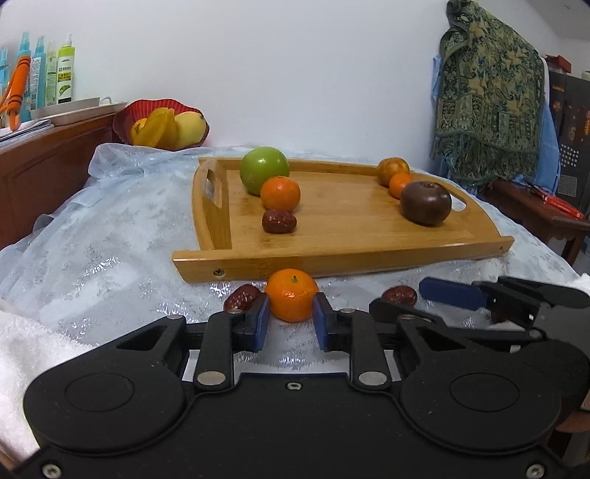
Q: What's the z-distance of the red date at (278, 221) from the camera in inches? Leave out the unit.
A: 9.4
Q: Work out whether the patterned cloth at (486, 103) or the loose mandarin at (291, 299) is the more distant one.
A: patterned cloth
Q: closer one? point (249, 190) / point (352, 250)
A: point (352, 250)
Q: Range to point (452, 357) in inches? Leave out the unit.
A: 2.4
